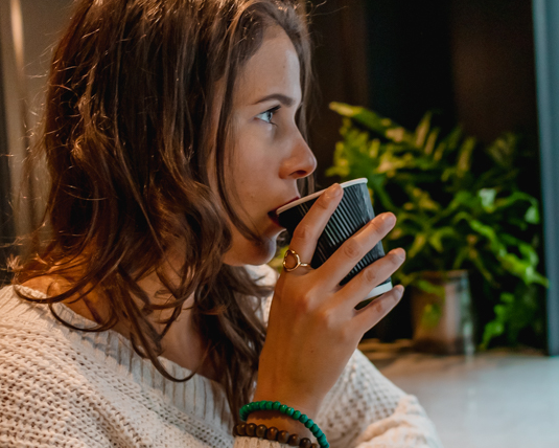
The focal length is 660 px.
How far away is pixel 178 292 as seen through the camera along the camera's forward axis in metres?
0.72

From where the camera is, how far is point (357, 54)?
208 centimetres

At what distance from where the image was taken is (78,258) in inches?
28.7

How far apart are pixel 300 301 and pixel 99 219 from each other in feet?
0.75

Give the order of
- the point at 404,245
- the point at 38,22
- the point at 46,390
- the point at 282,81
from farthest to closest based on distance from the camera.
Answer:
the point at 404,245
the point at 38,22
the point at 282,81
the point at 46,390

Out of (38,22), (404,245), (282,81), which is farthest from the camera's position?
(404,245)

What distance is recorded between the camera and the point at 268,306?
1070mm

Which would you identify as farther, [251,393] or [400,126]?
[400,126]

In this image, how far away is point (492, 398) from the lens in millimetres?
1363

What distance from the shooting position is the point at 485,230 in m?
1.71

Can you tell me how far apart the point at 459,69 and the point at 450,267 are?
2.15 feet

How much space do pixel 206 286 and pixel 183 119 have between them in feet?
1.00

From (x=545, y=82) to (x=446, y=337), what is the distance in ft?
2.43

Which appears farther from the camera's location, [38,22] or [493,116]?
[493,116]

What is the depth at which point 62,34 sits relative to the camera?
816 mm

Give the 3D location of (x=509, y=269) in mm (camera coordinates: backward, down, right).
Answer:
(-1720, 120, 611)

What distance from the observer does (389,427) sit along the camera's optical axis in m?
0.93

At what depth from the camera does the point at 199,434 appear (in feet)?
2.49

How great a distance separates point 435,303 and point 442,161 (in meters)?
0.46

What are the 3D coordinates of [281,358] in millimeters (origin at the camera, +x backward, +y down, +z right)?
(-677, 138, 2)

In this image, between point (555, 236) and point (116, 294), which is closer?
point (116, 294)

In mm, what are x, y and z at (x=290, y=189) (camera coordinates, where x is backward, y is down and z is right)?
(-767, -39, 14)
